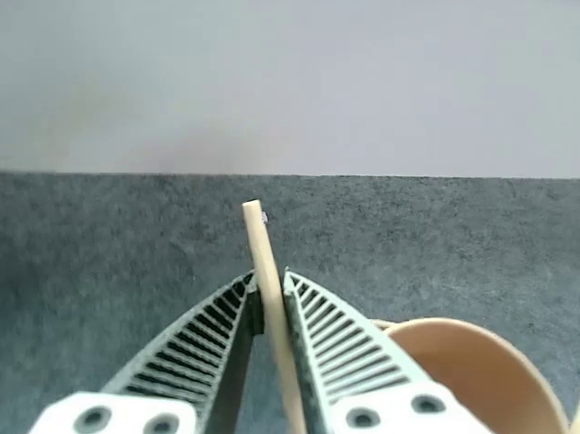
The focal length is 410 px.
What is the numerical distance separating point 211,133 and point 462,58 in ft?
0.691

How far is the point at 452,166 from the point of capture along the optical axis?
1.401 feet

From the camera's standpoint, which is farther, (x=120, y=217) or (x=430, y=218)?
(x=430, y=218)

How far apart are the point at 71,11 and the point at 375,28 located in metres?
0.204

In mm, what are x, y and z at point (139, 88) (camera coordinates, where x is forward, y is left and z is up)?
(321, 116, 99)

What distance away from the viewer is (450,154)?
0.411m

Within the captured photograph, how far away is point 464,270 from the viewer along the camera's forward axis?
0.374 meters

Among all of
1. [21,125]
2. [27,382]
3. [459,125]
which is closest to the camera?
[27,382]

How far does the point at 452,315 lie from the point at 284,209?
17.2 centimetres

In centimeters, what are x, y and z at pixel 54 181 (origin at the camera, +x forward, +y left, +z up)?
(37.4, 21.1, 3.2)

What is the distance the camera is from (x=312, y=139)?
0.378m

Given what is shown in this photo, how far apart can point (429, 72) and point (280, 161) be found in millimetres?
151

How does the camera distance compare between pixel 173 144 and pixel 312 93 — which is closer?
pixel 312 93

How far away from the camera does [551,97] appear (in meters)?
0.360

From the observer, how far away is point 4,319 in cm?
31.0

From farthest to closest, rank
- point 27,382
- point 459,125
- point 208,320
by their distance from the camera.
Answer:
point 459,125, point 27,382, point 208,320

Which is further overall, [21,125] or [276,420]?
[21,125]

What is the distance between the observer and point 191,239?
36.0cm

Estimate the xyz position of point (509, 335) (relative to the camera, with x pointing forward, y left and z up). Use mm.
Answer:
(346, -182, -98)

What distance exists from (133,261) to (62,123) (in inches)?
5.04

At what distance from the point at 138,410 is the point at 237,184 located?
329mm

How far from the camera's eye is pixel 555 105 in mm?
368

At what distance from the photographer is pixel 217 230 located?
1.203ft
